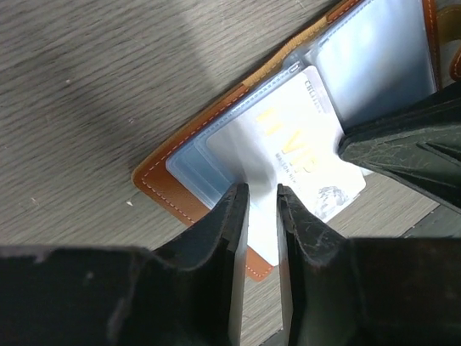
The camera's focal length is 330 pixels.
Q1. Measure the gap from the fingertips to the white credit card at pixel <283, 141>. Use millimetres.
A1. 24 mm from the fingertips.

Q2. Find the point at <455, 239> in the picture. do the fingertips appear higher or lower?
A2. The fingertips are higher in the picture.

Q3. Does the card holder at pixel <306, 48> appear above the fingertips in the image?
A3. Yes.

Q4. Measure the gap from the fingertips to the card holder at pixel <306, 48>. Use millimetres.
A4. 64 mm from the fingertips.

